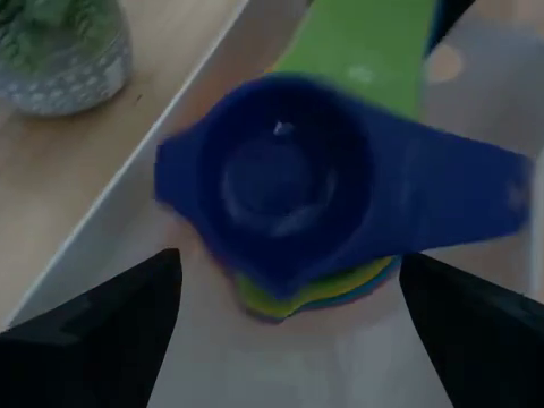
checking depth order, the dark blue cup @ (281, 186) or the point at (3, 149) nearer the camera?
Answer:
the dark blue cup @ (281, 186)
I'd like the distance from the camera to the point at (387, 79).
Answer:
~4.9 inches
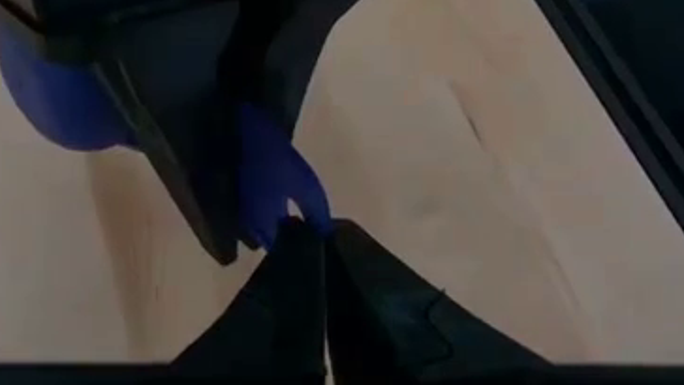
checking depth order, the dark blue cup @ (55, 104) or the point at (316, 136) nearer the camera?
Answer:
the dark blue cup @ (55, 104)
I'd like the distance from the camera to the point at (406, 92).
Answer:
~9.5 inches
